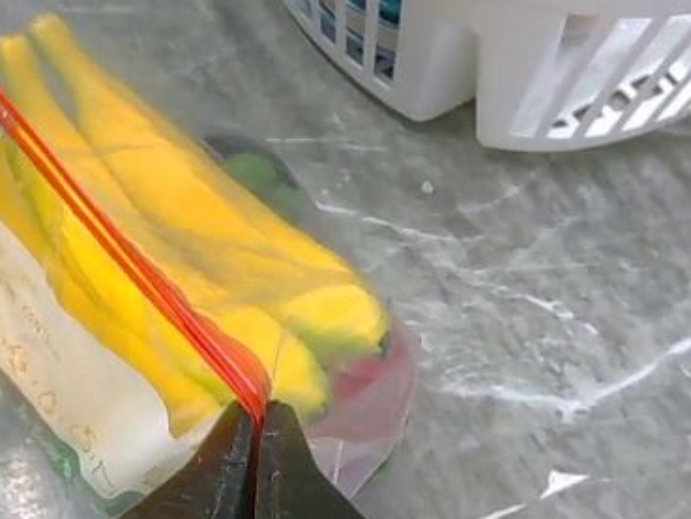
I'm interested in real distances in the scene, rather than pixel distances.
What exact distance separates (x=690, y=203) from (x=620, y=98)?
8.6 cm

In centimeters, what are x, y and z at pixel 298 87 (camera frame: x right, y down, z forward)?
(-2.9, -10.4, 46.1)

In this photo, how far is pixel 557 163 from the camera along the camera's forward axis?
0.447 meters

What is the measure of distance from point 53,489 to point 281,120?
0.245 meters

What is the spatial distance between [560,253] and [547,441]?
0.352ft

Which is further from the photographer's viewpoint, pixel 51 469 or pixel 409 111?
pixel 409 111

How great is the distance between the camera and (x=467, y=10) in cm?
34.2

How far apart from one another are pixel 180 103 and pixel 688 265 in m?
0.306

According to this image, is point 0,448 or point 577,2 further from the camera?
point 0,448

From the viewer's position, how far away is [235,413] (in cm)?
13.0

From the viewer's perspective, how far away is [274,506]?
87 millimetres

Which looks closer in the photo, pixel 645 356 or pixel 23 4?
pixel 645 356

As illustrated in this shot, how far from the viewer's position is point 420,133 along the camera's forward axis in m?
0.451

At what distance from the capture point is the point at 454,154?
44.5 centimetres

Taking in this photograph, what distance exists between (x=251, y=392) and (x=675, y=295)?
1.120 ft

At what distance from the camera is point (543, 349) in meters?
0.395

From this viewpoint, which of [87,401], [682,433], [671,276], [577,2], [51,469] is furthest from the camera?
[671,276]

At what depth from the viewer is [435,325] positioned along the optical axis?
0.397 m

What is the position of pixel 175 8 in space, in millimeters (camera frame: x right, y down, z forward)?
(-110, -161, 482)

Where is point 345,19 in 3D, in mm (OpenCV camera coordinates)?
(-1, -127, 408)

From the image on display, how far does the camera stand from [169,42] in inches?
18.50

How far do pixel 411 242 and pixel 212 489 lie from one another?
0.333m

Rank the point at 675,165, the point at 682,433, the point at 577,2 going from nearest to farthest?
the point at 577,2, the point at 682,433, the point at 675,165
